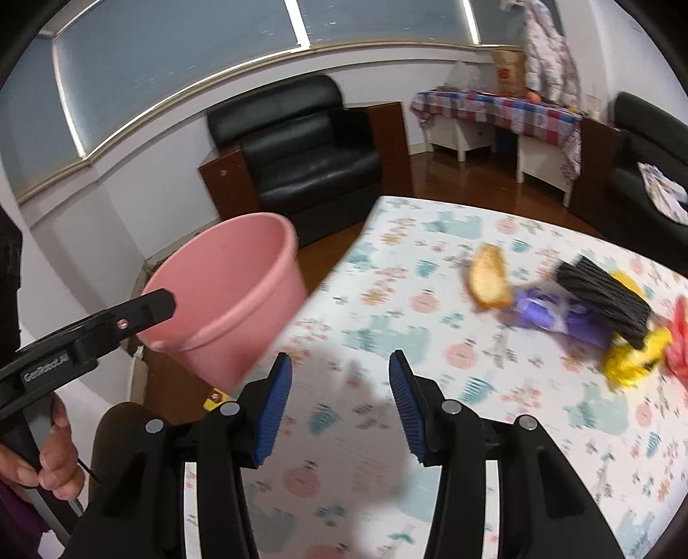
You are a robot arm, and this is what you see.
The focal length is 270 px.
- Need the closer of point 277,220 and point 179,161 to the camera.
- Point 277,220.
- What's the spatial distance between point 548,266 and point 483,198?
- 125.5 centimeters.
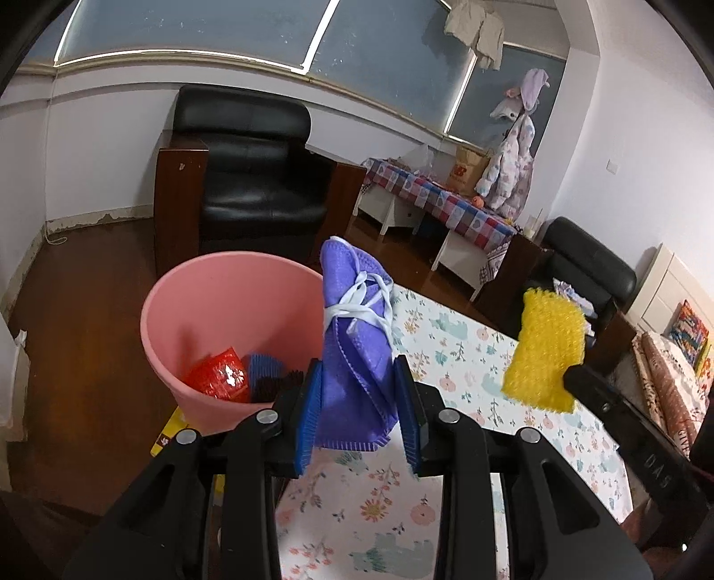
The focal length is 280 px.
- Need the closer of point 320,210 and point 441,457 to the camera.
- Point 441,457.
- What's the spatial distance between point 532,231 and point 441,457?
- 161.8 centimeters.
